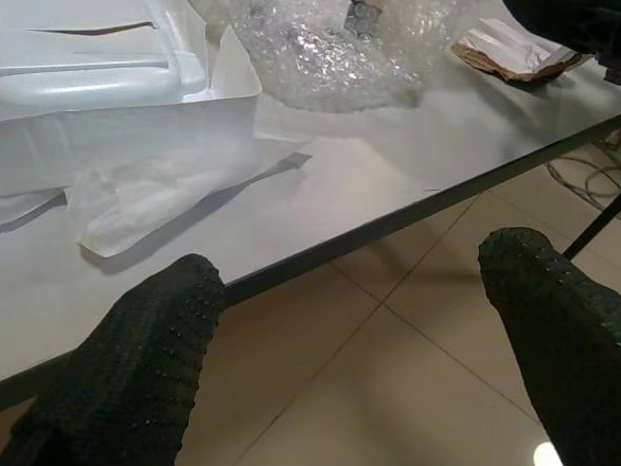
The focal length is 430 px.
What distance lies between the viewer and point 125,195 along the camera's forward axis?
15.6cm

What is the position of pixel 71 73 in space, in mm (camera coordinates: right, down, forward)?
(-81, -54, 149)

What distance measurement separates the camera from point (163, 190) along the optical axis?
159mm

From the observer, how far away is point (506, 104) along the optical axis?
0.245 m

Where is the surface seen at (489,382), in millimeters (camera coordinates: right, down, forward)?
(364, 306, 870)

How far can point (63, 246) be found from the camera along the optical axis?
0.488ft

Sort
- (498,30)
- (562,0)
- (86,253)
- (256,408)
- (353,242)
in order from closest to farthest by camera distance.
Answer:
(86,253) → (353,242) → (562,0) → (498,30) → (256,408)

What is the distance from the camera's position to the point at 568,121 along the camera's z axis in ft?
0.806

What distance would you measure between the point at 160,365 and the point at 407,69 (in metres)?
0.212

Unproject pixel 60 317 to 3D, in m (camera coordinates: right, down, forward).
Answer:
(-0.078, 0.026, 0.136)

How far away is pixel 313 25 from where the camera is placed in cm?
22.9

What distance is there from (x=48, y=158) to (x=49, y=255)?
3.2cm

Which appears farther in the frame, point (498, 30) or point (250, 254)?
point (498, 30)

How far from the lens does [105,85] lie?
0.491 feet

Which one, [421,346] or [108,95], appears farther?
[421,346]

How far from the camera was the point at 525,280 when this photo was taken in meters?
0.083

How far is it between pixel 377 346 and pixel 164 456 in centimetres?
85.2

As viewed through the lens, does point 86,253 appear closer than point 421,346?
Yes

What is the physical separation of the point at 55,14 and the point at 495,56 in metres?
0.236

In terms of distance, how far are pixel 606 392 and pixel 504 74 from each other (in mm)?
245

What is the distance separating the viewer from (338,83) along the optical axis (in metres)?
0.220

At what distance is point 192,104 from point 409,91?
0.132 metres

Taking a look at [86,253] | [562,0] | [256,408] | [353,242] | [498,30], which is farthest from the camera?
[256,408]
